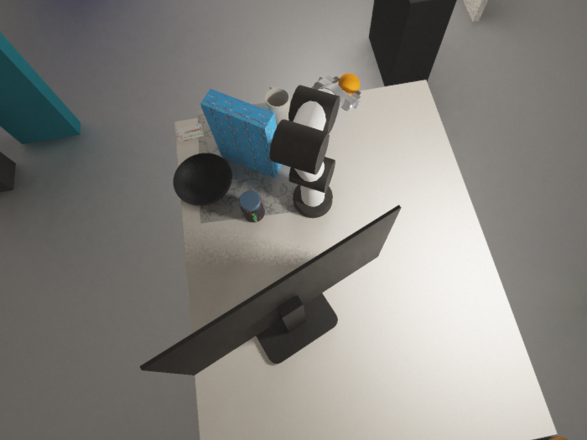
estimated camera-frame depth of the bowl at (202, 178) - 1.38 meters
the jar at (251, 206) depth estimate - 1.23 meters
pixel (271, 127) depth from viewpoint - 1.15 meters
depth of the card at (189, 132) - 1.45 meters
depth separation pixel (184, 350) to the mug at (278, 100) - 0.62 meters
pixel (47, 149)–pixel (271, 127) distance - 1.90 meters
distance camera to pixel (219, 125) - 1.21 meters
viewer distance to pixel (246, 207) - 1.23 meters
